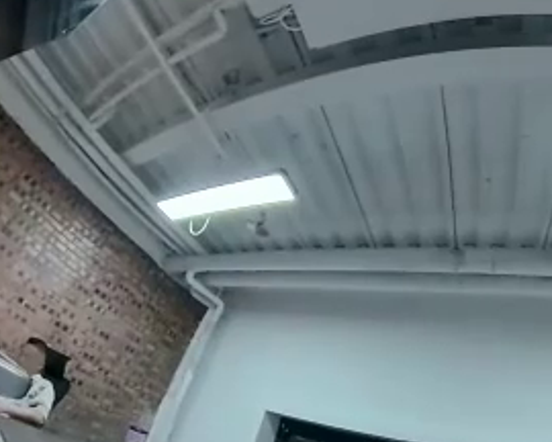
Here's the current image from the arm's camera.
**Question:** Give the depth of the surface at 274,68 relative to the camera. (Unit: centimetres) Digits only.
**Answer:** 191.9

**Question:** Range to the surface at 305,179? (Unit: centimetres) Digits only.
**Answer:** 246.6

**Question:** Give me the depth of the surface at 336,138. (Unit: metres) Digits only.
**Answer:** 2.113

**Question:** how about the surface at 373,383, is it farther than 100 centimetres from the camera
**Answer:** yes

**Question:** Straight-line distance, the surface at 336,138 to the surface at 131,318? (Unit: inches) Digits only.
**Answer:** 95.1

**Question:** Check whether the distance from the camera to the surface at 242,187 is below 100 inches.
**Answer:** yes

